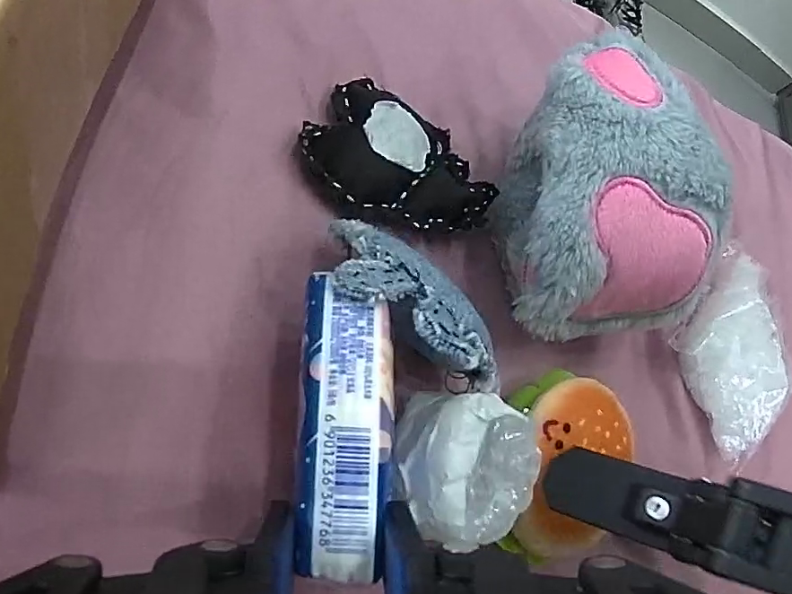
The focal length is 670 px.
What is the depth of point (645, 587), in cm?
8.6
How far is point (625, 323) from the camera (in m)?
0.193
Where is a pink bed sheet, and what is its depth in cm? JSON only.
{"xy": [187, 208], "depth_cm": 19.3}
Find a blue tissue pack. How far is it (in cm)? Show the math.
Position in the image: (345, 428)
Endpoints: (339, 581), (353, 294)
Size in the image = √((353 - 339)² + (581 - 294)²) = 287 px
Real size ≈ 6.4 cm
Distance = focal length · real size / size in the image = 670 · 6.4 / 287 = 14.9 cm
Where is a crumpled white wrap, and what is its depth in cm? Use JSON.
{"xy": [460, 468], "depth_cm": 16.0}
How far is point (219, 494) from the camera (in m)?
0.172
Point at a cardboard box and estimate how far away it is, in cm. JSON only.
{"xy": [7, 29], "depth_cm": 9.5}
